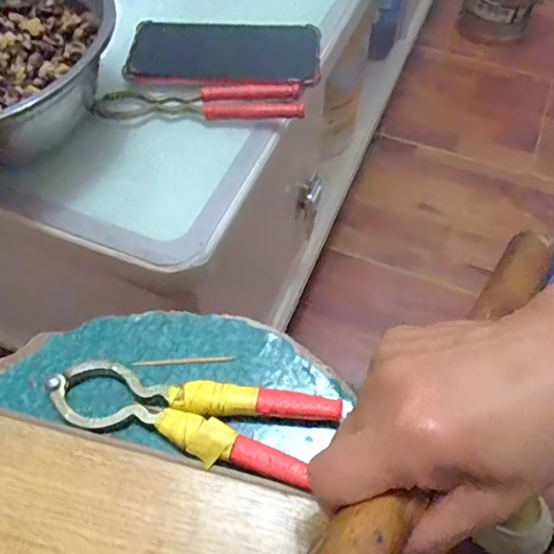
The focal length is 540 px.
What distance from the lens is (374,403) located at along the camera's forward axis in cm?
20.5

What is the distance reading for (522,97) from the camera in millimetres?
1164

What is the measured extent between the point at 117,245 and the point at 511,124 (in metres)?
0.973

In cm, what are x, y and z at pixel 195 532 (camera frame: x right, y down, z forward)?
(-3.8, 12.0, 25.5)

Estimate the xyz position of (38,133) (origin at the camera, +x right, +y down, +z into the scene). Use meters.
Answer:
(-0.173, -0.104, 0.393)

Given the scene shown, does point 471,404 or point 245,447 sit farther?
point 245,447

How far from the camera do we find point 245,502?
0.264 m

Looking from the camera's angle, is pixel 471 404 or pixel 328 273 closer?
pixel 471 404

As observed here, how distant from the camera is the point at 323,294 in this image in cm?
86.9

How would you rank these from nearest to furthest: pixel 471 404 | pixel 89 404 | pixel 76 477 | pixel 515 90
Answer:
pixel 471 404 < pixel 76 477 < pixel 89 404 < pixel 515 90

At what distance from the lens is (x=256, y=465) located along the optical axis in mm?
276

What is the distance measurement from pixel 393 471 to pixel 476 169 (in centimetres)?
93.6

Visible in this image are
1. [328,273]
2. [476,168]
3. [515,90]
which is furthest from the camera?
[515,90]

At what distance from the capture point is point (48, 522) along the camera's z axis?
0.258m

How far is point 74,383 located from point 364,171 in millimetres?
786

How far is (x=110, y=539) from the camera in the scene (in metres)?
0.254

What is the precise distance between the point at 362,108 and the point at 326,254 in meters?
0.256

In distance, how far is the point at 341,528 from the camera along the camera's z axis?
190 millimetres

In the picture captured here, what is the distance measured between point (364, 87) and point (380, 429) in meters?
0.874

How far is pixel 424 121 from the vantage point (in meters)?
1.081

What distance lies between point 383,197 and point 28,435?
0.793m

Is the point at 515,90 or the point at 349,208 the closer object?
the point at 349,208

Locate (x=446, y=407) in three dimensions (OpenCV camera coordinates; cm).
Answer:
(6.0, 4.6, 19.2)
